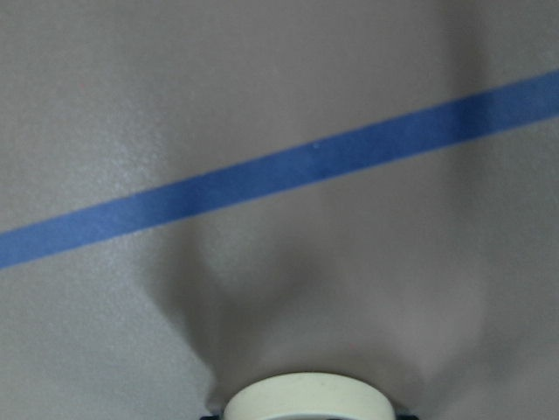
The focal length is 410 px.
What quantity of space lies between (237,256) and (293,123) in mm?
44

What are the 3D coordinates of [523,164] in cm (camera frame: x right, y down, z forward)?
(6.2, -1.2, 10.2)

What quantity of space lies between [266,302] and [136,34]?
3.29 inches

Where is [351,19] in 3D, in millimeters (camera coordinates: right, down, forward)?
(15, -39, 83)

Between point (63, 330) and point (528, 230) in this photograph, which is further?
point (63, 330)

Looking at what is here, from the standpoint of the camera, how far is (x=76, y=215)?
0.111m

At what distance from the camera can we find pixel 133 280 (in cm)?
12.5

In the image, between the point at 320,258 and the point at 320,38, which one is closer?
the point at 320,38

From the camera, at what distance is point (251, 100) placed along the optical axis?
0.093 meters

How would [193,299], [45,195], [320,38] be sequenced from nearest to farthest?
[320,38] → [45,195] → [193,299]

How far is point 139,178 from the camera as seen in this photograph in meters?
0.105

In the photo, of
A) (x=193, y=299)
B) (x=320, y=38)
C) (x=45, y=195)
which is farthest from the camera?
(x=193, y=299)

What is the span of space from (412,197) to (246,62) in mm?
55

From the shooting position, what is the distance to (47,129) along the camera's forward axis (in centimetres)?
9.8

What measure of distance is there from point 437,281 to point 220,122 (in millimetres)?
80

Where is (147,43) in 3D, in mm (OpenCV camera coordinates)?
(-28, -36, 87)

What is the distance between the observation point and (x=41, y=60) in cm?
8.9

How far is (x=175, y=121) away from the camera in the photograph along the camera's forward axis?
0.096 metres

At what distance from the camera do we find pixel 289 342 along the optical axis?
5.50 inches

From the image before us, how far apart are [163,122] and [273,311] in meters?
0.069

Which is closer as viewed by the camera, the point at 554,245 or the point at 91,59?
the point at 91,59

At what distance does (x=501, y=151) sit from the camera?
100 millimetres

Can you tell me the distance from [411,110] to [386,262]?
0.153ft
